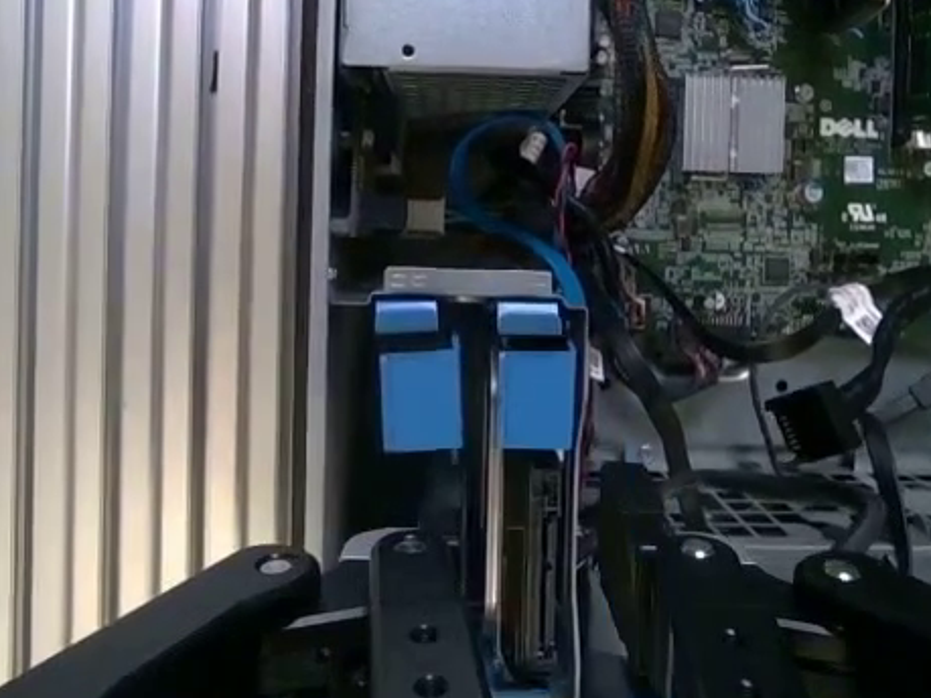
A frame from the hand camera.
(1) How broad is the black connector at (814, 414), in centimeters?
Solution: 1.5 cm
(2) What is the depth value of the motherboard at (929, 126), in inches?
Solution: 12.8 in
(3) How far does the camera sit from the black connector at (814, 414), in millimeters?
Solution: 158 mm
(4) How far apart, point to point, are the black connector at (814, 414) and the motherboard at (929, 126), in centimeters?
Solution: 22.1 cm
